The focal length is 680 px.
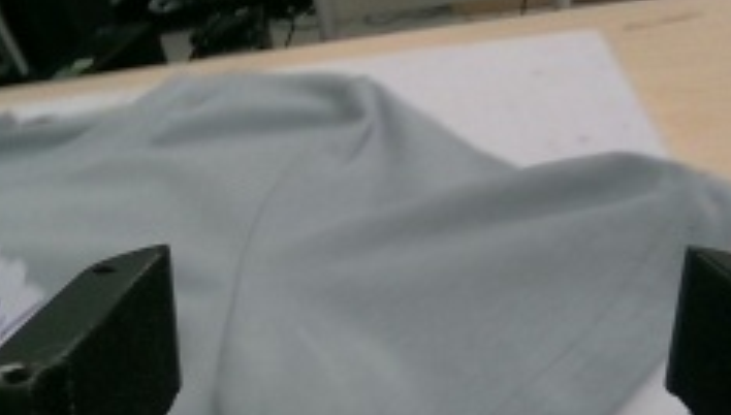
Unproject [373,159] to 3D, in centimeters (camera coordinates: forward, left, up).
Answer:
(25.1, -0.3, 1.7)

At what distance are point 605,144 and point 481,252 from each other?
8.2 cm

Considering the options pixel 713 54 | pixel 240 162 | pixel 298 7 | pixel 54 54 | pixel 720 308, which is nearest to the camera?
pixel 720 308

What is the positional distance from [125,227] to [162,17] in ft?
9.155

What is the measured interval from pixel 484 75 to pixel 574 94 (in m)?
0.046

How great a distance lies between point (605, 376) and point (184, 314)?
11.5cm

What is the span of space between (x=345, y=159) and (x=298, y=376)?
0.392 feet

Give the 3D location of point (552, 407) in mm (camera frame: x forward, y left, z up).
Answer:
(145, -41, -44)

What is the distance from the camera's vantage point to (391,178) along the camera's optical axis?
0.238 metres

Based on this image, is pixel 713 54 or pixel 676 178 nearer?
pixel 676 178

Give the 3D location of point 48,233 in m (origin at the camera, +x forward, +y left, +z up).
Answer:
(0.249, 0.118, -0.010)

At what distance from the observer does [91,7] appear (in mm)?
2425

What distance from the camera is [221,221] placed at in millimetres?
235

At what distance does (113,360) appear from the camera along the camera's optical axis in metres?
0.078

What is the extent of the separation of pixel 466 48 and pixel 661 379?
0.733 feet

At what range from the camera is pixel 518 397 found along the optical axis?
14.9 centimetres

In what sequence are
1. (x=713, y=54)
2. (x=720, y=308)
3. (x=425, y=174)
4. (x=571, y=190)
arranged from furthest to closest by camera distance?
1. (x=713, y=54)
2. (x=425, y=174)
3. (x=571, y=190)
4. (x=720, y=308)

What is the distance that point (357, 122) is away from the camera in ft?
0.903

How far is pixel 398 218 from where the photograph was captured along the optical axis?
0.664ft

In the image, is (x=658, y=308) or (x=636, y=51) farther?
(x=636, y=51)

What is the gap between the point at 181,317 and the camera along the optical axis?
0.192m

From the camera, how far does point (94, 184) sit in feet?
0.913

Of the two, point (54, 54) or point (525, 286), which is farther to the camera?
point (54, 54)
